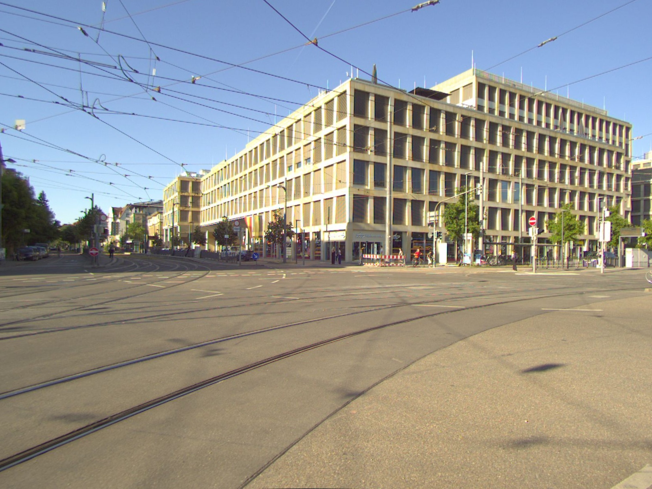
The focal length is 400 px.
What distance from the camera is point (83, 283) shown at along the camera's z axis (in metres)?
13.7

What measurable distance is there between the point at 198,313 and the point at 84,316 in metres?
2.19

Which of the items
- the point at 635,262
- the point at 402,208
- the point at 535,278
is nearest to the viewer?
the point at 535,278

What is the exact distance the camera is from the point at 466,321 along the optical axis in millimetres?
8070

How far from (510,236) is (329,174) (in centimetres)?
2850

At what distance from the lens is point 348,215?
43.9 metres

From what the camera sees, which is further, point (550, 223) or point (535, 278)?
point (550, 223)

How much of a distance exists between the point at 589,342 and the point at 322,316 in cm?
463

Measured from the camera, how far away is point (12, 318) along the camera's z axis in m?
7.27

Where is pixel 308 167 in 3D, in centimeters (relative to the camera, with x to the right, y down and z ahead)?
(-234, -953, 5151)

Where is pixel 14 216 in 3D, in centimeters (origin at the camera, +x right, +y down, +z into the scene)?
(-3735, -326, 4676)

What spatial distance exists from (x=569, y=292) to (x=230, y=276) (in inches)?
519

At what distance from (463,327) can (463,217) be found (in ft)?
111

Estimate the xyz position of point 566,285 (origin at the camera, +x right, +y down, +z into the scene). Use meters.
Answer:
(9.70, 1.61, 16.58)

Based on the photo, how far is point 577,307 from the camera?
34.0ft

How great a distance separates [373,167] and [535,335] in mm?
40239

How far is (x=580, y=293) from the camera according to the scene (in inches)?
537

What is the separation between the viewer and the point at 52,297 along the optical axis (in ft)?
33.7

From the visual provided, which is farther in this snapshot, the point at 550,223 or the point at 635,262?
the point at 550,223

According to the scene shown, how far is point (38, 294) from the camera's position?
10.6m

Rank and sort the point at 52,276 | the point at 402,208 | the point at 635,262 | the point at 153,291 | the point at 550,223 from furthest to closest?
the point at 550,223
the point at 402,208
the point at 635,262
the point at 52,276
the point at 153,291

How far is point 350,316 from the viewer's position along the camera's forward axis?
829 cm

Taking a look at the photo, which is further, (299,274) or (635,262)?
(635,262)
